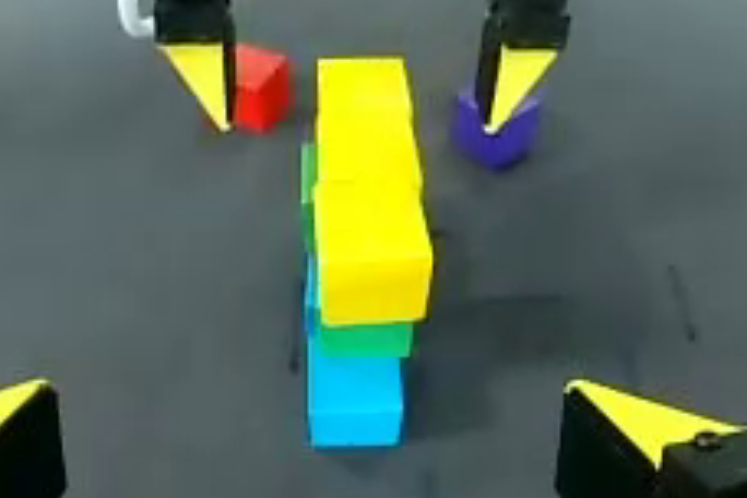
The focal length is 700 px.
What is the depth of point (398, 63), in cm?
24.4
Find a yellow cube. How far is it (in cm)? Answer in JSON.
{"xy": [368, 224], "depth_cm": 18.9}
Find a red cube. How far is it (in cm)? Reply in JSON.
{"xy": [260, 73], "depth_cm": 34.3}
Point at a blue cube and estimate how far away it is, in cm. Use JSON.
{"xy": [355, 394], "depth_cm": 21.3}
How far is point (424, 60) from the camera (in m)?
0.399
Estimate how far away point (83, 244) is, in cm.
29.7
